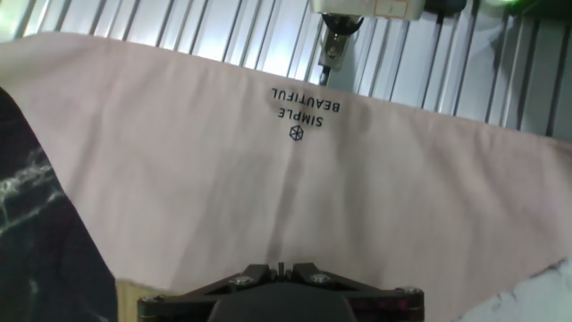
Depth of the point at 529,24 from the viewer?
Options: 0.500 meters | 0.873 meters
0.500 meters
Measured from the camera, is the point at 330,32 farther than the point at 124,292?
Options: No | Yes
Yes
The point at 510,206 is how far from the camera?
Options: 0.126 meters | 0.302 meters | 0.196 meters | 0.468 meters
0.468 meters
